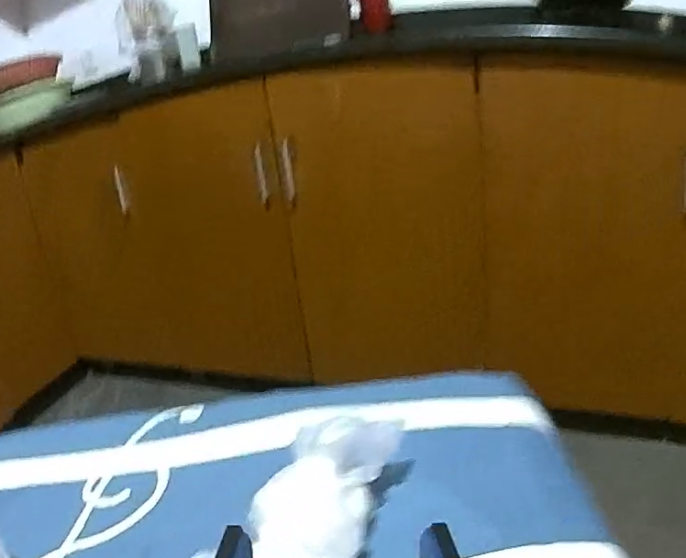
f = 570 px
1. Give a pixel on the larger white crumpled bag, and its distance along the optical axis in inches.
(313, 540), 8.9 inches
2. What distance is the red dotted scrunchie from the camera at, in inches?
Red dotted scrunchie not visible
